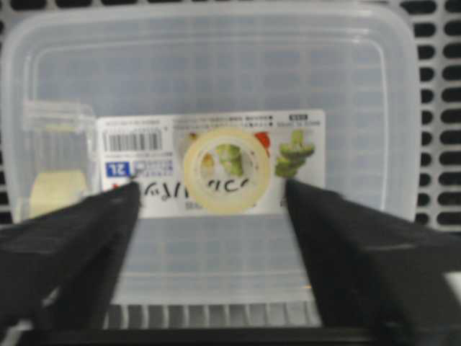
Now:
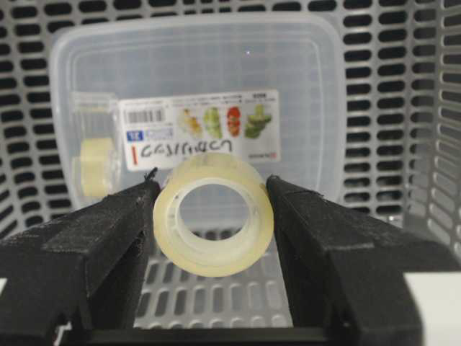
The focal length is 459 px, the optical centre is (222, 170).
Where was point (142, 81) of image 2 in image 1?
[132, 92]
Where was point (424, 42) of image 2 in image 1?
out of view
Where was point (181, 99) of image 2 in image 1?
[187, 118]
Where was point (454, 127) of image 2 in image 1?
out of view
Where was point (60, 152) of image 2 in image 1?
[10, 190]
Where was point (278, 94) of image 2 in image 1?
[324, 115]
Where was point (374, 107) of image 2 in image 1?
[437, 142]
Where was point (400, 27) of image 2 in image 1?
out of view
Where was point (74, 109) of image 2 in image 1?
[27, 126]
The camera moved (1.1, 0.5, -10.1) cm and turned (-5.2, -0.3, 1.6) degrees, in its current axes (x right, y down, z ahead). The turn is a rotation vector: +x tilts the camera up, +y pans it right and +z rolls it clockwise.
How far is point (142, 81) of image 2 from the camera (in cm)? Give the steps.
In image 1: (132, 92)
Lens distortion: small
Corrected for the turn = (132, 92) rotated by (5.2, 0.3, -1.6) degrees = (130, 51)
Shift in y = 51 - 81 = -30 px
Pixels from centre = 51 - 170 = -119 px
Depth = (focal length · move down - pixels from centre · move ahead) / shift = (459 · 0.5 - (-119) · (-10.1)) / (-30) = (229.5 - 1201.9) / (-30) = -972.4 / (-30) = 32.4 cm
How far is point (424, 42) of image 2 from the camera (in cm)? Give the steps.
In image 1: out of view, so can't triangulate
Estimated depth ≈ 38.4 cm
